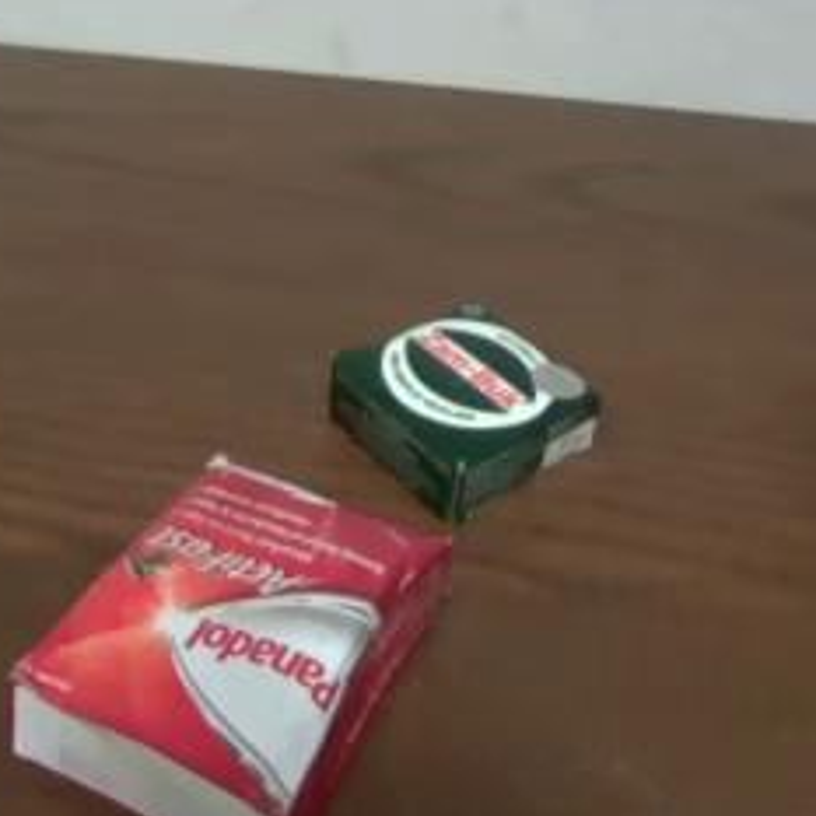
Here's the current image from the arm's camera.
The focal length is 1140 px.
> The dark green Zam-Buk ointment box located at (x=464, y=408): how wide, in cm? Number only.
6.1
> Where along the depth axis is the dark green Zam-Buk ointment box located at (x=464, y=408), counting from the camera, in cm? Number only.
34.7
